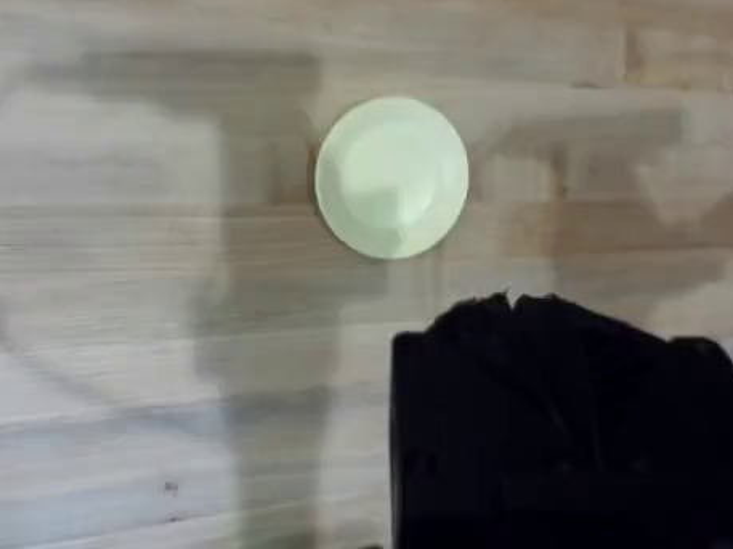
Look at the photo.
Q: Measure the width of the cream plate from the image. I need it in cm. A rough figure will do.
A: ~11 cm
Q: How far from the camera would you say the cream plate is (cm)? A rough figure will do.
A: ~42 cm
